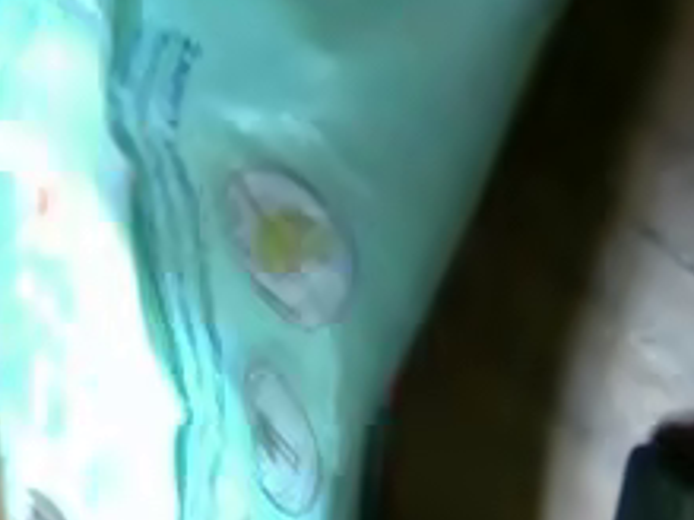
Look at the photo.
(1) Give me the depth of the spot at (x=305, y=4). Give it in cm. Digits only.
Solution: 8.5
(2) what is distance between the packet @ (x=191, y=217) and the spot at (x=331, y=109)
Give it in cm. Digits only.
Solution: 2.1
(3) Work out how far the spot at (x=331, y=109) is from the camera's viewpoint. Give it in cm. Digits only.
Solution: 8.6
